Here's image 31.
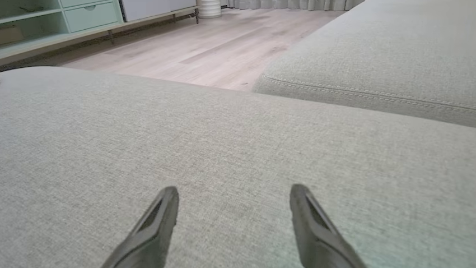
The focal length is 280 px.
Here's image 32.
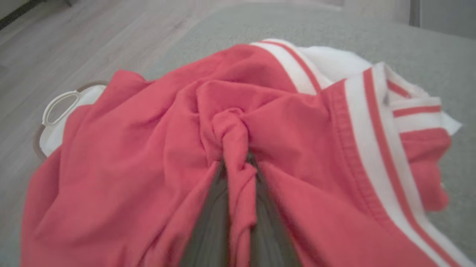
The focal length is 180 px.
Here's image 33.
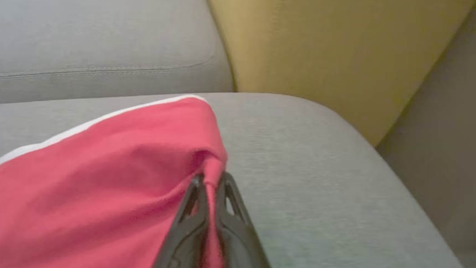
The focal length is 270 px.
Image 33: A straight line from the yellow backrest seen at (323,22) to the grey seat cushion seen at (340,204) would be 25 centimetres long.
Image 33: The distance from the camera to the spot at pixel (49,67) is 38 centimetres.
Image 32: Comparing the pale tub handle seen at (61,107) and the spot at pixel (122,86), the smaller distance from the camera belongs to the spot at pixel (122,86).
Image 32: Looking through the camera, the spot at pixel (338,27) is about 20 centimetres away.
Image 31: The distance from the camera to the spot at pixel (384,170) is 16 centimetres.
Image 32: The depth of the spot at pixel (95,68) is 78 centimetres.
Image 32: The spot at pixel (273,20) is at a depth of 22 centimetres.
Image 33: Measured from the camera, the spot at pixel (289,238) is 18 centimetres away.
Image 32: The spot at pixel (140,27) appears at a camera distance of 91 centimetres.
